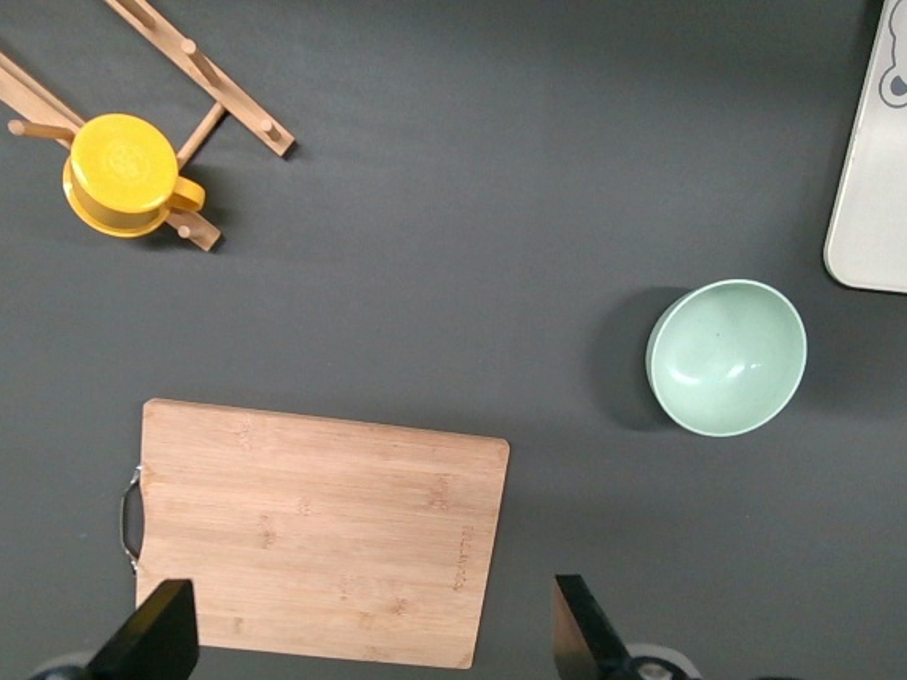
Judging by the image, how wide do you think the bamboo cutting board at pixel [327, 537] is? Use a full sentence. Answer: The span of the bamboo cutting board at pixel [327, 537] from edge to edge is 32.4 centimetres.
